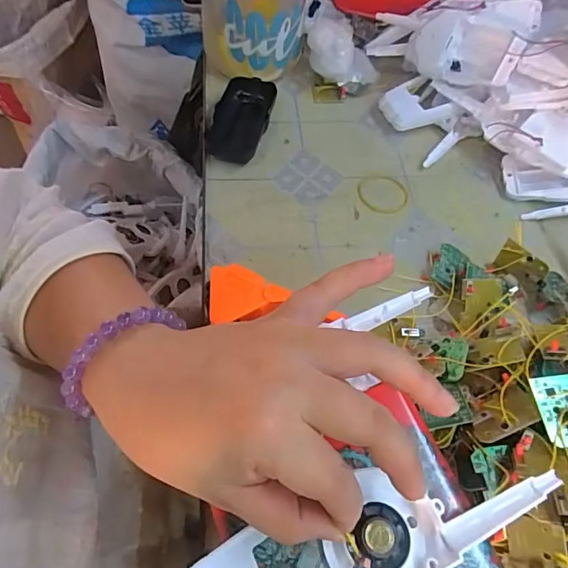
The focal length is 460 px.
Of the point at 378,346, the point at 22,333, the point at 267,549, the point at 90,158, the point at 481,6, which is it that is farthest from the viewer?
the point at 90,158

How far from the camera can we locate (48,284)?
0.268 m

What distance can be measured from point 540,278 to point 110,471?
0.374 metres

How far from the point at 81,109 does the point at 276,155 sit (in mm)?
586

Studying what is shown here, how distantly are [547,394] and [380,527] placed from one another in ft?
0.515

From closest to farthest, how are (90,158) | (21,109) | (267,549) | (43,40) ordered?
(267,549)
(90,158)
(43,40)
(21,109)

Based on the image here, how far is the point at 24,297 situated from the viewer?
268 millimetres

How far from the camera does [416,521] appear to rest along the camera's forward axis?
212 mm

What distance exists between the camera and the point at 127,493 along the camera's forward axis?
13.77 inches

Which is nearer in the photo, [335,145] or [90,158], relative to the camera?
[335,145]

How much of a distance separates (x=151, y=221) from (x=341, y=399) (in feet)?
2.157

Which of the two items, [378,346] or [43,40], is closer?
[378,346]

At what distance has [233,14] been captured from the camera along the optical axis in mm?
474

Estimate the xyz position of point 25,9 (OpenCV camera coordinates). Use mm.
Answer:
(-538, -570, 956)

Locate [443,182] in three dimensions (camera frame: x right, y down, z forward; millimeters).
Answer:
(157, -100, 459)

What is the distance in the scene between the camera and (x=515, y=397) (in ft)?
1.009

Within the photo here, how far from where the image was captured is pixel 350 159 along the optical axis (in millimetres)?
472

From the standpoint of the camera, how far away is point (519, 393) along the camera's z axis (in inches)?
12.13

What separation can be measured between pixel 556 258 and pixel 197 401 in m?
0.387

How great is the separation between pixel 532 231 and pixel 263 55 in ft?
1.068

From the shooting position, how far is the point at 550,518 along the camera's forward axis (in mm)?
250

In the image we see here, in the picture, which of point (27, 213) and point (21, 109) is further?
point (21, 109)

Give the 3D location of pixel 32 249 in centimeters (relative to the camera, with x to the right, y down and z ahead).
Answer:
(-14.9, -2.0, 27.1)
